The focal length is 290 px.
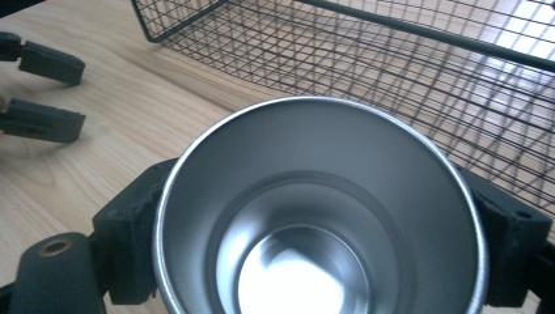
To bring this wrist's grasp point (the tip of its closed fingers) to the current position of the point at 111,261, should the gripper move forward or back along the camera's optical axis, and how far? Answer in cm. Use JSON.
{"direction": "back", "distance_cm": 4.8}

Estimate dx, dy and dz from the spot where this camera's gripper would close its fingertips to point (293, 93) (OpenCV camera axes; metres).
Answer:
(0.004, -0.056, 0.112)

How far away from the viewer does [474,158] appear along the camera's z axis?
0.174 m

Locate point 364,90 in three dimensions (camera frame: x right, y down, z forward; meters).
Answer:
(0.068, -0.051, 0.220)

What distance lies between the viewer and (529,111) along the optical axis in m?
0.196

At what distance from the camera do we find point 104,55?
0.275 m

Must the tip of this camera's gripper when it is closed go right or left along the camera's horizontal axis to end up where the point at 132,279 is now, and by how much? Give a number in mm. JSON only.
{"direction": "left", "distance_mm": 42}

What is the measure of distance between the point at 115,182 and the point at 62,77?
0.129 metres

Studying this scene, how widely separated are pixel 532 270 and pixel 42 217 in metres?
0.220

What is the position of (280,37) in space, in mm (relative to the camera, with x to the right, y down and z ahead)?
(4, -117, 278)

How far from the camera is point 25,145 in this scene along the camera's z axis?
204 mm

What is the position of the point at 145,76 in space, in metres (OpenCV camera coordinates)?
(-0.114, -0.070, 0.247)

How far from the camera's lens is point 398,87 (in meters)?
0.218

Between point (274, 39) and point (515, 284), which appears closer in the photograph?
point (515, 284)

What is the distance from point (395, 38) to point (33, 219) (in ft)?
0.999

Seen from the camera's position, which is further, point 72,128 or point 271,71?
point 271,71

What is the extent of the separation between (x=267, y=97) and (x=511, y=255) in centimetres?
18.4

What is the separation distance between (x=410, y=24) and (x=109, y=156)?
19.4 cm

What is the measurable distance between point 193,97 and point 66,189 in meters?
0.106

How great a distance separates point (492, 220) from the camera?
0.066 metres

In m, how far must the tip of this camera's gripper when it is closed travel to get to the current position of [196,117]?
0.125

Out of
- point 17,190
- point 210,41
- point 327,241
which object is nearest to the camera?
point 327,241

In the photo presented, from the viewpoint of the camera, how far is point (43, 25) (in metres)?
0.325

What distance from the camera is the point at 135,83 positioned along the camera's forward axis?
0.243 meters

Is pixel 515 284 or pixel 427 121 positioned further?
pixel 427 121

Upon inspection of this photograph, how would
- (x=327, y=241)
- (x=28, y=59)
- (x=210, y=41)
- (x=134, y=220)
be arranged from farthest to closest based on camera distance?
(x=210, y=41) → (x=28, y=59) → (x=327, y=241) → (x=134, y=220)

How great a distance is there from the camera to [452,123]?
19.4 cm
